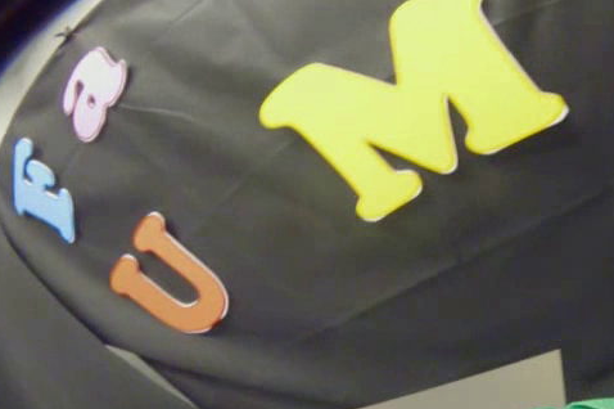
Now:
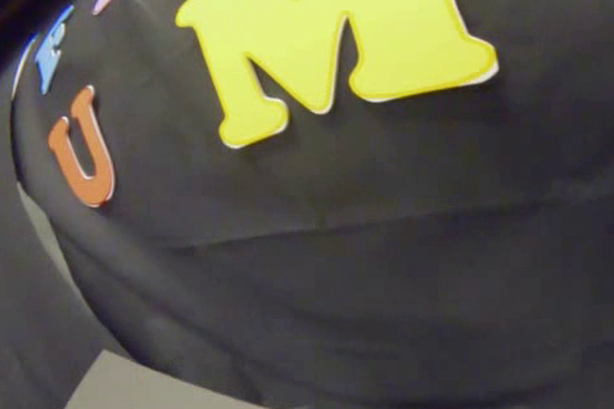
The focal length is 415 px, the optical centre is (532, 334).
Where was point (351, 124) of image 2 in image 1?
[472, 174]
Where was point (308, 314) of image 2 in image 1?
[456, 340]
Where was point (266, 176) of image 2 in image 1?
[407, 236]
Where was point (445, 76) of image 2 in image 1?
[536, 123]
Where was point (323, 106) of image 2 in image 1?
[450, 166]
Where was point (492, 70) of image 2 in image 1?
[564, 111]
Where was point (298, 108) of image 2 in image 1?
[427, 173]
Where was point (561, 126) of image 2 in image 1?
[610, 134]
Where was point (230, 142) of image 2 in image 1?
[369, 216]
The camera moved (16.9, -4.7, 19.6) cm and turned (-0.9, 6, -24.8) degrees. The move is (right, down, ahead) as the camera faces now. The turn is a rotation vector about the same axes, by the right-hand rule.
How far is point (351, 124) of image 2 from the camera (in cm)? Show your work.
Match in image 1: (472, 174)
Lens distortion: too large to triangulate
Estimated depth ≈ 35.4 cm
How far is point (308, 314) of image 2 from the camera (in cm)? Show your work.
Match in image 1: (456, 340)
Lens distortion: too large to triangulate
Estimated depth ≈ 69.1 cm
